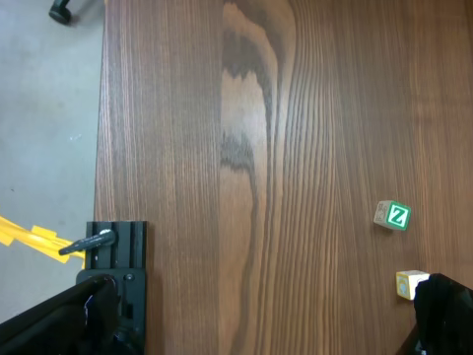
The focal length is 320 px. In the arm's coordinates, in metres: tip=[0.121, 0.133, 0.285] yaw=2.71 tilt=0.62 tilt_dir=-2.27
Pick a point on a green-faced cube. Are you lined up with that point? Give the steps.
Green-faced cube: pixel (392, 215)
Spot straight below the gripper: (224, 238)
Offset right in the image: about 0.206 m
Offset up in the image: about 0.031 m
Image right, in the arm's axes = (cos(yaw), sin(yaw)) = (cos(2.71), sin(2.71)) = (-0.908, 0.418)
Image up, in the arm's axes = (-sin(yaw), cos(yaw)) = (-0.418, -0.908)
Move = offset right * image right + offset up * image up = 0.206 * (-0.908, 0.418) + 0.031 * (-0.418, -0.908) = (-0.200, 0.058) m
Goal = tip + move = (0.121, 0.133) + (-0.200, 0.058) = (-0.079, 0.191) m
Length of the move = sqrt((-0.200)^2 + 0.058^2) = 0.208 m
Lined up (within 0.02 m)? 0.208 >= 0.02, so no
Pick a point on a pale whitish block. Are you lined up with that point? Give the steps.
Pale whitish block: pixel (407, 277)
Spot straight below the gripper: (224, 238)
Offset right in the image: about 0.228 m
Offset up in the image: about -0.047 m
Image right, in the arm's axes = (cos(yaw), sin(yaw)) = (cos(2.71), sin(2.71)) = (-0.908, 0.418)
Image up, in the arm's axes = (-sin(yaw), cos(yaw)) = (-0.418, -0.908)
Move = offset right * image right + offset up * image up = 0.228 * (-0.908, 0.418) + (-0.047) * (-0.418, -0.908) = (-0.187, 0.138) m
Goal = tip + move = (0.121, 0.133) + (-0.187, 0.138) = (-0.066, 0.271) m
Length of the move = sqrt((-0.187)^2 + 0.138^2) = 0.232 m
Lined up (within 0.02 m)? 0.232 >= 0.02, so no
